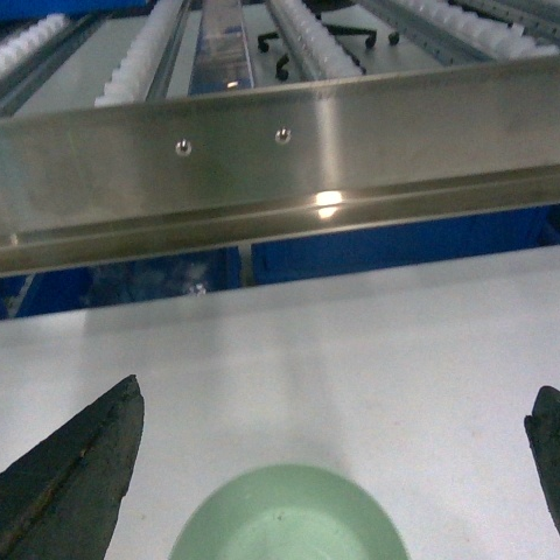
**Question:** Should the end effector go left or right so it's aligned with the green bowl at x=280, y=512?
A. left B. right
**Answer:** A.

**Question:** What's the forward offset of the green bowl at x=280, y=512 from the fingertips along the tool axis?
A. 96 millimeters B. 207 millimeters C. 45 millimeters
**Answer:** A.

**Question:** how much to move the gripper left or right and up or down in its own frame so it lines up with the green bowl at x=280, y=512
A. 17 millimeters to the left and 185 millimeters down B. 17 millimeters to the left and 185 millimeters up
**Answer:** A.

